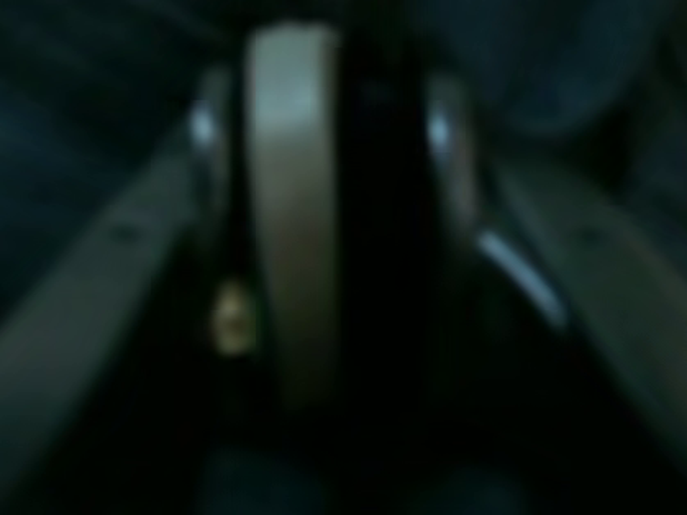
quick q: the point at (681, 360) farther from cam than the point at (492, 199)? No.
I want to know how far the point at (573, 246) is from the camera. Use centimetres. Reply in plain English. As far as I can tell, the point at (573, 246) is 8.0 centimeters from the camera.
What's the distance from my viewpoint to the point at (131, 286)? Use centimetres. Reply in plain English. The distance between the lens and the point at (131, 286) is 7.8 centimeters.
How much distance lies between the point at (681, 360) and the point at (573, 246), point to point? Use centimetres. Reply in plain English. Going straight from the point at (681, 360) to the point at (573, 246) covers 1.6 centimeters.
